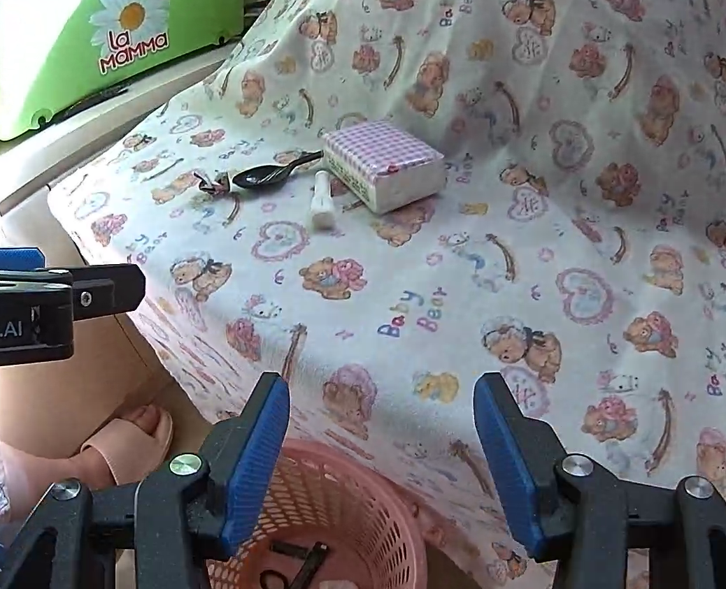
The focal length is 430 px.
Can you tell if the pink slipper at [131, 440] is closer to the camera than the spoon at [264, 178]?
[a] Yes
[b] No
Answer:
b
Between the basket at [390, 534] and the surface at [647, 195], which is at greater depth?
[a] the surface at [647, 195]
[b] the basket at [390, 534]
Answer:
b
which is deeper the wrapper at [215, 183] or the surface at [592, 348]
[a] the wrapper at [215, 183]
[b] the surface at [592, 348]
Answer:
a
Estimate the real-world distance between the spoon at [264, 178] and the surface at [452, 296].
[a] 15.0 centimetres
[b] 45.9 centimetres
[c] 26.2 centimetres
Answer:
a
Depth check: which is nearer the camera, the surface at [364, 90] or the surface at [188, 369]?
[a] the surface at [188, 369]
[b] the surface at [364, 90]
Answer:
b
